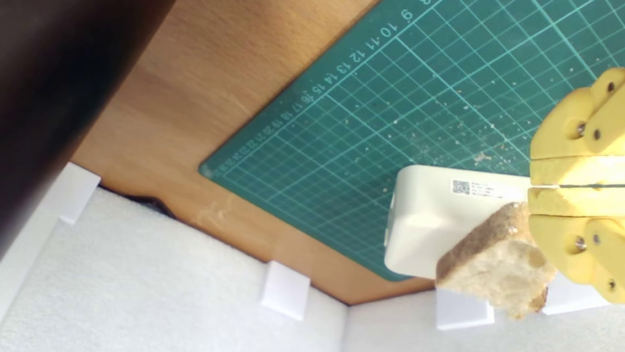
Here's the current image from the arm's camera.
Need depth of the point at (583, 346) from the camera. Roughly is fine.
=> 391 mm
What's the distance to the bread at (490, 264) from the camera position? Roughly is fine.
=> 327 mm
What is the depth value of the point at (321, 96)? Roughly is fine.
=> 327 mm
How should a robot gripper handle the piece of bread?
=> Hold it gently so that it doesn't get crushed or crumble.
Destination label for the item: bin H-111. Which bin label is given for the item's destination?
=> Bin H-111
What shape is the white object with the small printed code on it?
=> It is a rounded, box-like block with smooth corners.
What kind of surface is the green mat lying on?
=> It is lying on a brown, wood-look surface.
